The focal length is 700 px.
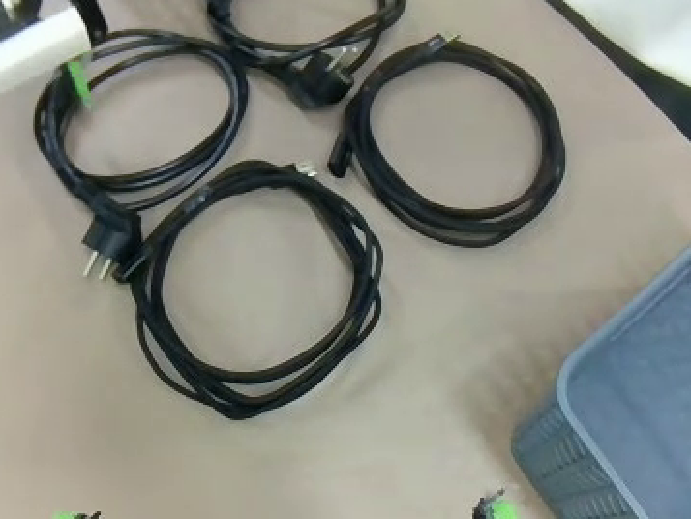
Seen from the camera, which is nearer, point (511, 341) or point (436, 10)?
point (511, 341)

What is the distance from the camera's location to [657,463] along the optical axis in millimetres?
420

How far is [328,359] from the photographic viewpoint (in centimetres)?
41.4

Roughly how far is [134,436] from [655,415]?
34.3 centimetres

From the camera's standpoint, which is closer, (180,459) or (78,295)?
(180,459)

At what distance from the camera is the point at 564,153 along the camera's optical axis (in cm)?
50.0

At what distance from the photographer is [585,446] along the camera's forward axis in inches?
11.86

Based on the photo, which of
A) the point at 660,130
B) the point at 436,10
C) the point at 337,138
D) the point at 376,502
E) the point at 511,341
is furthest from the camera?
the point at 436,10

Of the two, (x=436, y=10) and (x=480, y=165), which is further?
(x=436, y=10)

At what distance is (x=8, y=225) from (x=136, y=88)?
0.148 meters

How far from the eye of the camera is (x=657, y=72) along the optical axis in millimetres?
570

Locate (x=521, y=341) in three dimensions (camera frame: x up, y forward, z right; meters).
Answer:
(-0.053, 0.453, 0.117)

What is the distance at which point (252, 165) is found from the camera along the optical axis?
0.486 m

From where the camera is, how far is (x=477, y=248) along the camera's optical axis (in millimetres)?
477

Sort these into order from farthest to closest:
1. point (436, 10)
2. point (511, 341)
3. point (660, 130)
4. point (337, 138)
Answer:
point (436, 10), point (660, 130), point (337, 138), point (511, 341)

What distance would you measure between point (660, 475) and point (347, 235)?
0.265m

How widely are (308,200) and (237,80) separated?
0.115 m

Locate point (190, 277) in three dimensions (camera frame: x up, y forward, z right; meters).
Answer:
(-0.012, 0.462, -0.104)

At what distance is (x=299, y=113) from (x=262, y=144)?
3.9 centimetres

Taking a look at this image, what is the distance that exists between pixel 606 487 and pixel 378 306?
0.181 m

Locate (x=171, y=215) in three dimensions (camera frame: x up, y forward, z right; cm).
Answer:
(3.0, 46.0, -11.6)

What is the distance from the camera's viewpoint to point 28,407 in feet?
1.373

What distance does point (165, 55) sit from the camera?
53.8 centimetres
